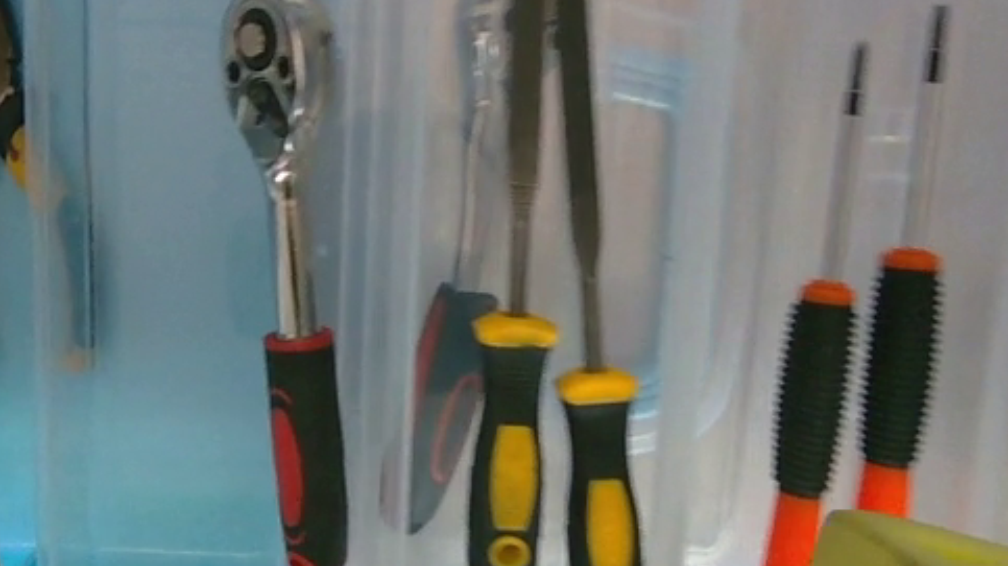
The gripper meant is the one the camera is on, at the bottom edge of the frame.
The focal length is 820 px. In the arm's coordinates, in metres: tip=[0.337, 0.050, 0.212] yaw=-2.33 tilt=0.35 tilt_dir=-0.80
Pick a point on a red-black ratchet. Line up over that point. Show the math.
Red-black ratchet: at (295, 387)
Going straight down, the gripper lands at: (395, 344)
Gap right in the picture ≈ -0.025 m
Gap up in the picture ≈ -0.010 m
Picture right, in the arm's axes = (cos(yaw), sin(yaw)) = (cos(-2.33), sin(-2.33)) = (-0.688, -0.725)
Picture up, in the arm's axes = (-sin(yaw), cos(yaw)) = (0.725, -0.688)
Move = gap right × picture right + gap up × picture up = -0.025 × (-0.688, -0.725) + (-0.010) × (0.725, -0.688) = (0.010, 0.025) m
Target = tip + move = (0.337, 0.050) + (0.010, 0.025) = (0.347, 0.075) m
Distance to move = √(0.010² + 0.025²) = 0.027 m
Lined up already (within 0.02 m)? 0.027 ≥ 0.02, so no
